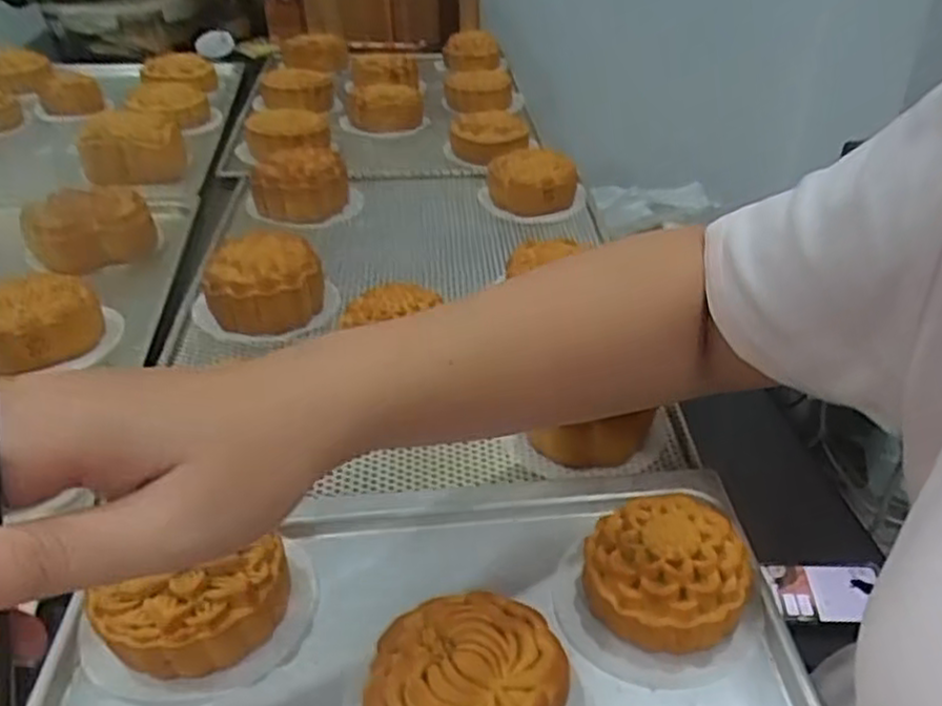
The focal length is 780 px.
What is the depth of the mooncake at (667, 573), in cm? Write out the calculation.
Opposite edges: (582, 573), (753, 573)
Physical size: about 7.9 cm
Apparent size = 753 - 582 = 171 px
Depth = focal length * physical size / apparent size = 780 * 7.9 / 171 = 36.0 cm
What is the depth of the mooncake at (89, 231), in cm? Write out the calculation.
Opposite edges: (22, 231), (158, 231)
Physical size: about 10.3 cm
Apparent size = 158 - 22 = 136 px
Depth = focal length * physical size / apparent size = 780 * 10.3 / 136 = 59.1 cm
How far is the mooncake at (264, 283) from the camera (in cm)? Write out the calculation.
Opposite edges: (202, 282), (325, 282)
Physical size: about 8.3 cm
Apparent size = 325 - 202 = 123 px
Depth = focal length * physical size / apparent size = 780 * 8.3 / 123 = 52.6 cm
